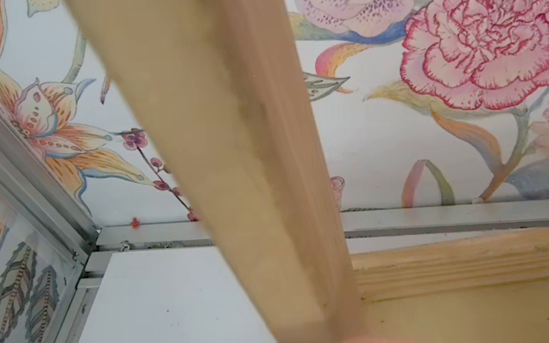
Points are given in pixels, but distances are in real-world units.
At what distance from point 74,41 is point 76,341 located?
0.821 ft

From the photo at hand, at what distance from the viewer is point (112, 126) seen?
42.5 cm

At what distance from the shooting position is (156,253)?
47.3 cm

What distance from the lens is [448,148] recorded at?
394mm

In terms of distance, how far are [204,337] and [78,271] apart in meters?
0.189

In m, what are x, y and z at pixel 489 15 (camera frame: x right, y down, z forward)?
(0.152, -0.103, 0.306)

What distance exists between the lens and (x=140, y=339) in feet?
1.369

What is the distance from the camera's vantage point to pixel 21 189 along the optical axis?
17.93 inches

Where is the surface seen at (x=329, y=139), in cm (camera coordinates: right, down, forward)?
(5.0, -2.8, 40.3)

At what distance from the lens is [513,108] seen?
35.6 cm

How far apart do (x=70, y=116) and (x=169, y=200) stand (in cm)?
12.4

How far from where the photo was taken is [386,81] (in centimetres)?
35.6

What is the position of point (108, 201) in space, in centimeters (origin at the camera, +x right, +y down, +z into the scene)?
(-17.1, 2.8, 50.5)

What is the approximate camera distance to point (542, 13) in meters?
0.299

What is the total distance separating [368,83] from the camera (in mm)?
359
